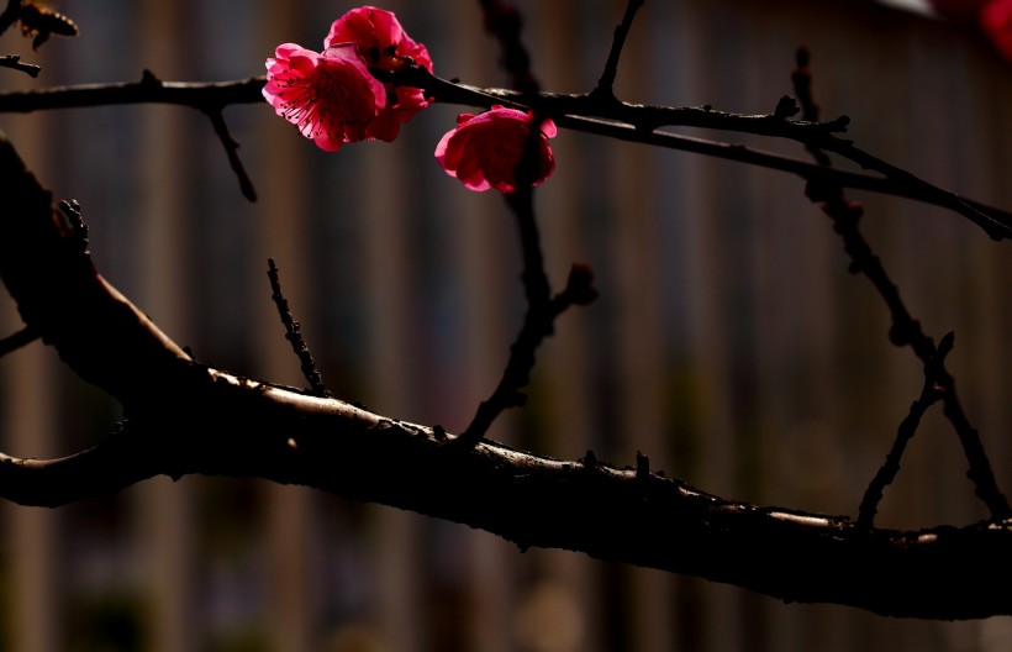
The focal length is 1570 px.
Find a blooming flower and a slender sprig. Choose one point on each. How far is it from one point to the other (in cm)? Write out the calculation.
Blooming flower: at (384, 57), depth ≈ 31.0 cm
Slender sprig: at (295, 334), depth ≈ 31.0 cm
Gap across the image ≈ 5.7 cm
Depth gap = 31.0 - 31.0 = 0.0 cm
Distance = √(gap across the image² + depth gap²) = √(5.7² + 0.0²) = 5.7 cm
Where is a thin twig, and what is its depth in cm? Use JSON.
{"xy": [900, 314], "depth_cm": 35.6}
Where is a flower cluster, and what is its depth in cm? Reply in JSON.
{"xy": [347, 80], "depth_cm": 31.5}
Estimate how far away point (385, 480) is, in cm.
28.5
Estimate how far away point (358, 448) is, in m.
0.284
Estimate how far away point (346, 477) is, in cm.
28.4
